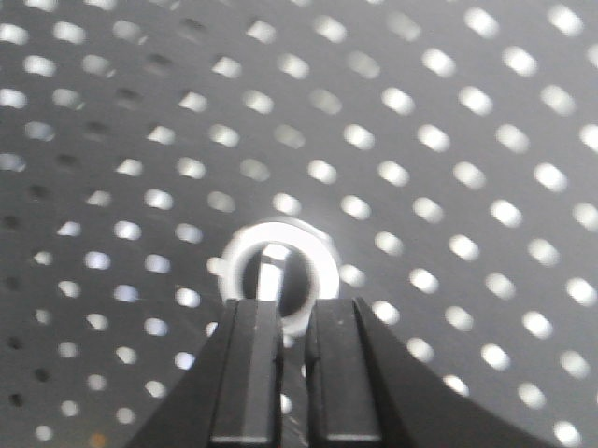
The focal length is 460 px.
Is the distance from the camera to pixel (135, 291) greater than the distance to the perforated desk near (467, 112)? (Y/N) Y.
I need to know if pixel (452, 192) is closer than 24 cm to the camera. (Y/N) Y.
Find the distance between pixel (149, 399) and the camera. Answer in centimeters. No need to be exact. 17 cm.
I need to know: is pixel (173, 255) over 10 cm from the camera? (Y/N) Y.
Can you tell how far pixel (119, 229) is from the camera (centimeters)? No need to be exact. 17 cm.
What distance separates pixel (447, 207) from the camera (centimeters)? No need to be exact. 15 cm.
